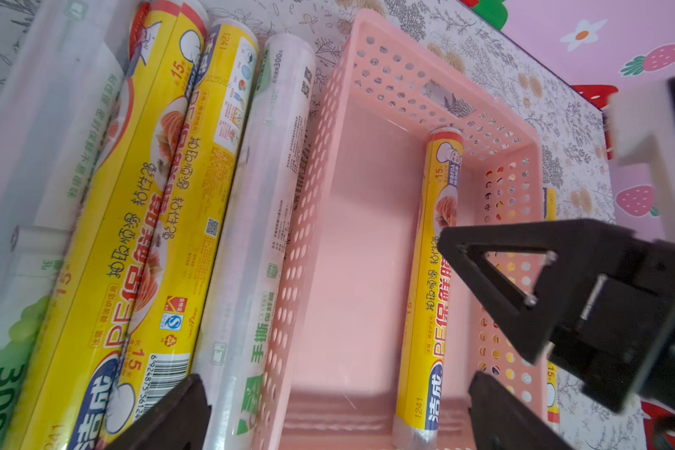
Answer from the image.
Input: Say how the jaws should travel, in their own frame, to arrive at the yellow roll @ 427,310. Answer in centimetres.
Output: 8 centimeters right, 10 centimeters down, 14 centimeters forward
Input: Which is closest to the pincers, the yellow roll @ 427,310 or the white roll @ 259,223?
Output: the white roll
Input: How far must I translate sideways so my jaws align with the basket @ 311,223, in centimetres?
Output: 2 centimeters left
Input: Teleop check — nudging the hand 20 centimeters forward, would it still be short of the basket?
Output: no
